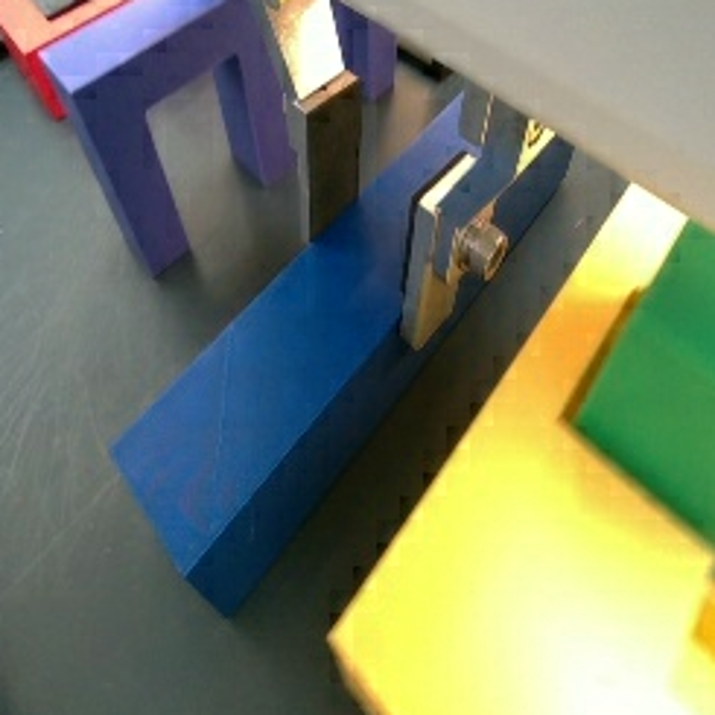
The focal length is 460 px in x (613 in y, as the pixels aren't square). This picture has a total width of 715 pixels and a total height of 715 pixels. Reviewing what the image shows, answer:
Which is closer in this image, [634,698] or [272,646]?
[634,698]

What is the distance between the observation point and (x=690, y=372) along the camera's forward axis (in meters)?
0.08

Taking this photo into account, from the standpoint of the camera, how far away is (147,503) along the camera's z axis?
11.4 cm

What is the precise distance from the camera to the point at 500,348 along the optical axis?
0.18m

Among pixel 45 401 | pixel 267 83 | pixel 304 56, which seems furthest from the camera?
pixel 267 83

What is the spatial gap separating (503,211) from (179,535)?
0.13 metres

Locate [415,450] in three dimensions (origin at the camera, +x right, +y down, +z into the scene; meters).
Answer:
(0.020, 0.024, 0.159)

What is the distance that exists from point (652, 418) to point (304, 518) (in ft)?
0.33

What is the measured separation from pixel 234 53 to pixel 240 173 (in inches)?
2.13

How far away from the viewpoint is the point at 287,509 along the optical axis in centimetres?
13.3

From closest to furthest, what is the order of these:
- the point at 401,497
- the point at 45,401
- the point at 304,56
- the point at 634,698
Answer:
the point at 634,698
the point at 304,56
the point at 401,497
the point at 45,401

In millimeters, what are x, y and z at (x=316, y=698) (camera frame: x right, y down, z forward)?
(-11, 72, 127)

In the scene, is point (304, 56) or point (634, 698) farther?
point (304, 56)

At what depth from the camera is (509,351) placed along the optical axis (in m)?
0.17

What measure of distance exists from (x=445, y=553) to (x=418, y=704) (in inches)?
0.82

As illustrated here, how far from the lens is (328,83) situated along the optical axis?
12.9cm

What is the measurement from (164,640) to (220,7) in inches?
6.48

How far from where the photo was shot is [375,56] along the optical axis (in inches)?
9.35

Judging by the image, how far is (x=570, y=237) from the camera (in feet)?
0.66

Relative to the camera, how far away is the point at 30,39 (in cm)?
23.8

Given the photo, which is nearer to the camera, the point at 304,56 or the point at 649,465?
the point at 649,465

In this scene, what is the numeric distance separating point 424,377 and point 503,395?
6.7 centimetres

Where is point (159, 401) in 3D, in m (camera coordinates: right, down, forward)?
(-0.056, 0.009, 0.128)
